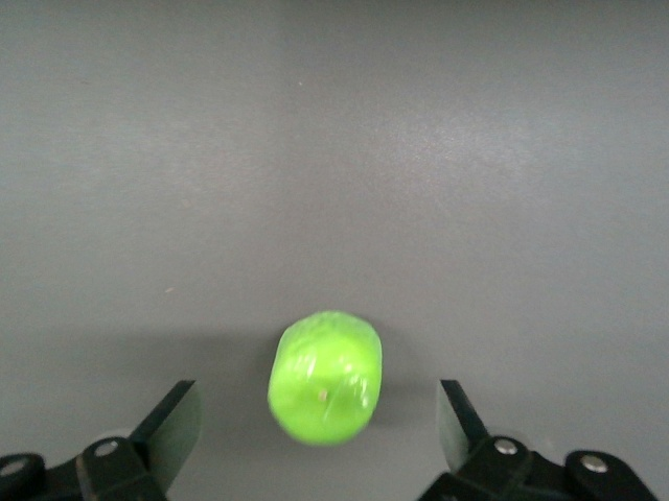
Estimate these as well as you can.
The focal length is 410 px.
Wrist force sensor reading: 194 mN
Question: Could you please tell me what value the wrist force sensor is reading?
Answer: The wrist force sensor is reading 194 mN.

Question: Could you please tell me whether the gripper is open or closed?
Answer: The gripper is open, with its two fingers spread well apart.

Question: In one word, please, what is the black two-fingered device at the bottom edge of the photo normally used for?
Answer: Gripping

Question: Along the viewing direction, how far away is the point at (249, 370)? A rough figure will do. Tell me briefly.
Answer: The point at (249, 370) has a depth from the camera of 29 centimeters.

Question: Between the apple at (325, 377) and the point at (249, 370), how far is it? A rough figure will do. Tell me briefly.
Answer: The Euclidean distance from the point at (249, 370) to the apple at (325, 377) measures 10 centimeters.

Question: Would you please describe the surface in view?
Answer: It is a plain, smooth grey surface with a slight sheen.

